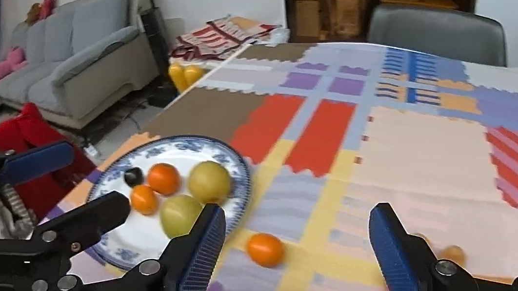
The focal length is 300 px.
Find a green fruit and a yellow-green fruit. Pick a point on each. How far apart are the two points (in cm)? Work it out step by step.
Green fruit: pixel (180, 211), depth ≈ 26.2 cm
Yellow-green fruit: pixel (209, 180), depth ≈ 30.0 cm
Offset in the image plane ≈ 3.2 cm
Depth offset = 30.0 - 26.2 = 3.8 cm
Distance = √(offset in the image plane² + depth offset²) = √(3.2² + 3.8²) = 5.0 cm
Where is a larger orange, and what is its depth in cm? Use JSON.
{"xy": [164, 178], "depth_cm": 31.8}
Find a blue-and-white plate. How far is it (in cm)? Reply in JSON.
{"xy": [139, 240], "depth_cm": 27.8}
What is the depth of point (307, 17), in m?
1.398
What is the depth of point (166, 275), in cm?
7.2
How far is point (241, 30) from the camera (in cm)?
154.7
